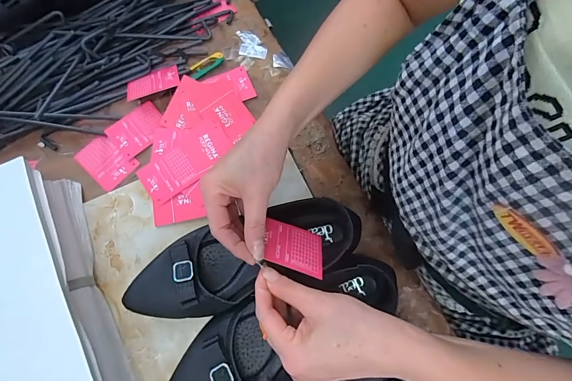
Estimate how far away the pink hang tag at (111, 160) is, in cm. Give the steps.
Edges: (89, 142), (125, 179)
Physical span across the line of sight ≈ 6.7 cm
Span in pixels = √((125 - 89)² + (179 - 142)²) = 52 px
Focal length ≈ 330 px
Depth = focal length · physical span / span in pixels = 330 · 6.7 / 52 = 42.5 cm
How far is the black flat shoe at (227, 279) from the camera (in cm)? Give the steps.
Edges: (125, 307), (351, 211)
Physical span across the line of sight ≈ 26.9 cm
Span in pixels = √((351 - 125)² + (307 - 211)²) = 246 px
Depth = focal length · physical span / span in pixels = 330 · 26.9 / 246 = 36.1 cm
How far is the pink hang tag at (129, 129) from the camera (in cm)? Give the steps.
Edges: (115, 146), (161, 113)
Physical span across the line of sight ≈ 7.7 cm
Span in pixels = √((161 - 115)² + (146 - 113)²) = 57 px
Depth = focal length · physical span / span in pixels = 330 · 7.7 / 57 = 44.6 cm
